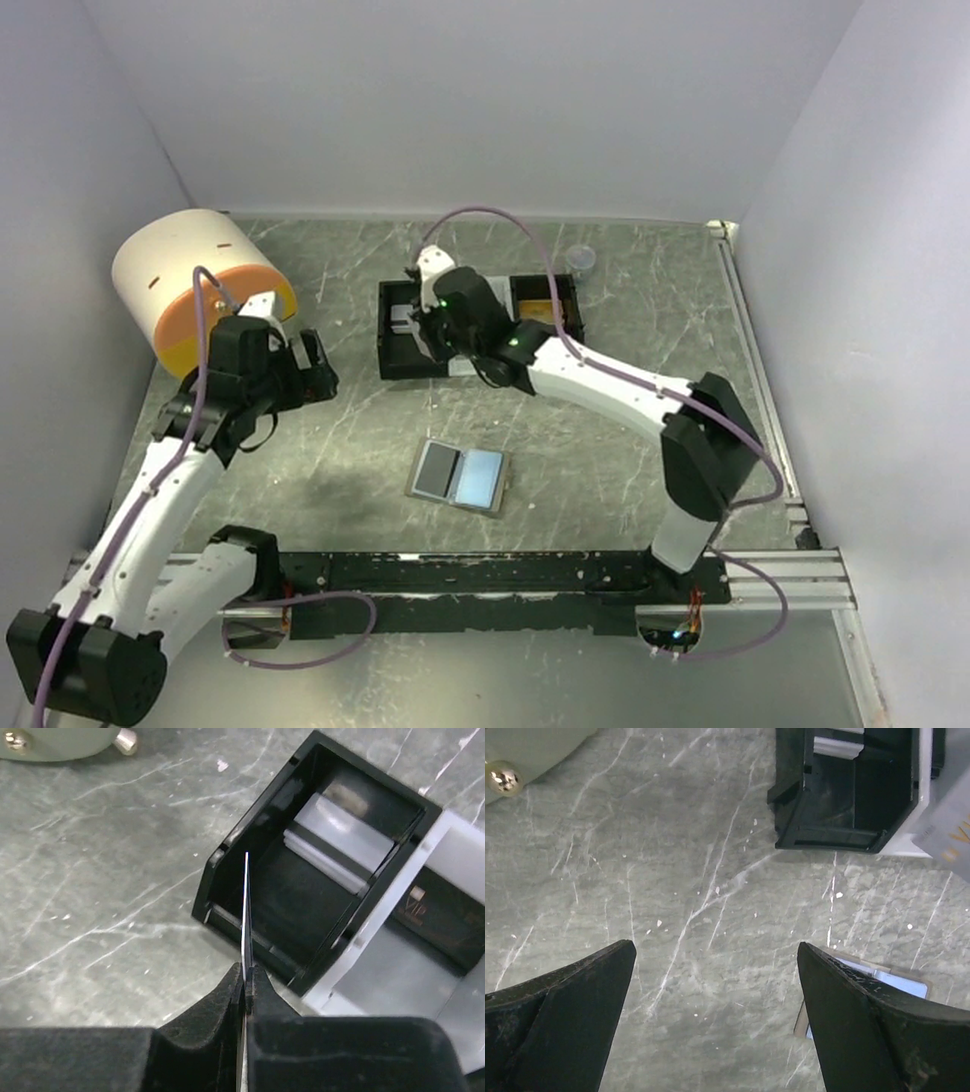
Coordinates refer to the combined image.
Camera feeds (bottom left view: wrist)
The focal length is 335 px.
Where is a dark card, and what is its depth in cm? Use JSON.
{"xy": [442, 919], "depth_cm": 30.1}
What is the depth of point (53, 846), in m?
0.344
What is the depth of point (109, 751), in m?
0.359
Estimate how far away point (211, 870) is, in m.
0.257
